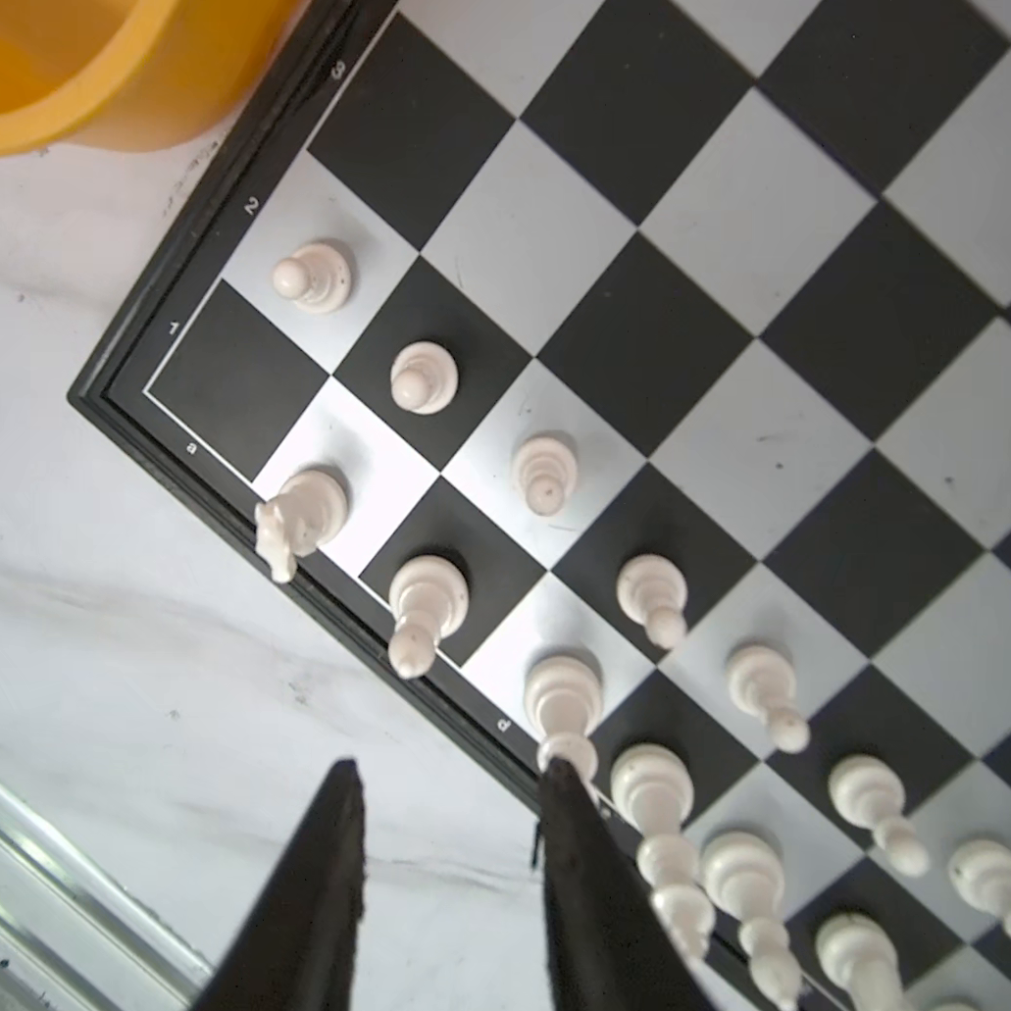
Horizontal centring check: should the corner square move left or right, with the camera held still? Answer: right
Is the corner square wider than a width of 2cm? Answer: yes
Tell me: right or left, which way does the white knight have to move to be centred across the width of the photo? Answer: right
